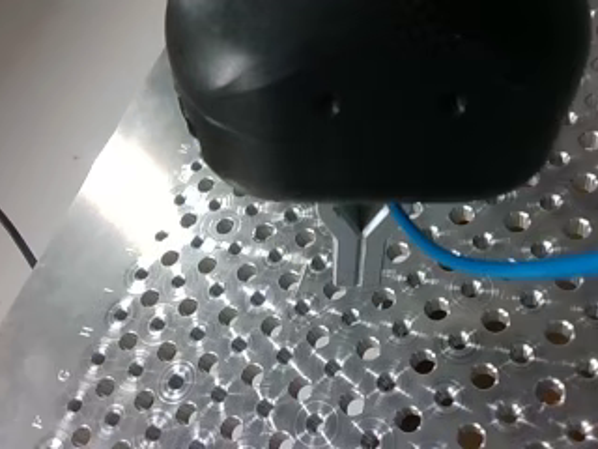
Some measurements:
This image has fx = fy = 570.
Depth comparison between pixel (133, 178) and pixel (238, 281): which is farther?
pixel (133, 178)
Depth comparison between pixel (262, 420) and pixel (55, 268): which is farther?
pixel (55, 268)
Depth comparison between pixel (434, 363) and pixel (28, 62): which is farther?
pixel (28, 62)
